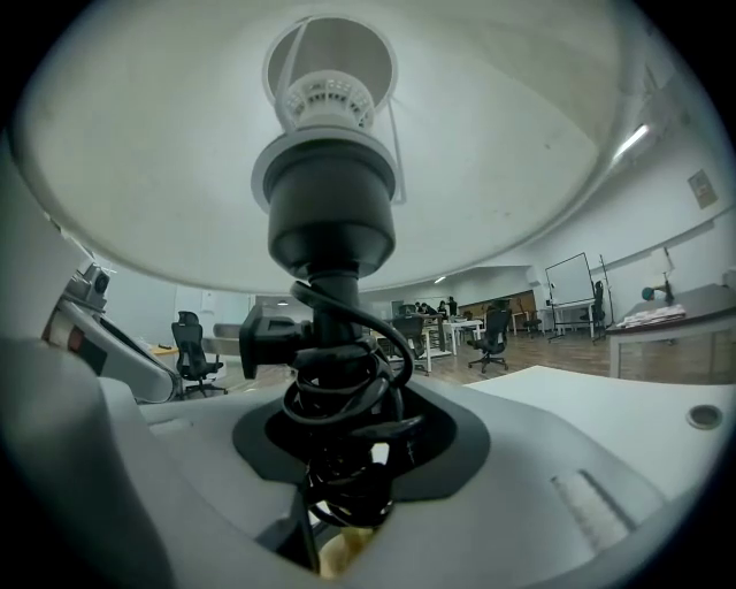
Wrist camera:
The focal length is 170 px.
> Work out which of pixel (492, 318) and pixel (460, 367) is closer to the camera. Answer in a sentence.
Comparing how far pixel (492, 318) and pixel (460, 367) are from the camera, the nearer is pixel (492, 318).
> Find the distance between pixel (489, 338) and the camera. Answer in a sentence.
Relative to the camera, pixel (489, 338) sits at a depth of 218 cm.
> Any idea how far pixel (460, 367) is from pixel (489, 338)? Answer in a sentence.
The 3D distance between pixel (460, 367) and pixel (489, 338) comes to 76 cm.
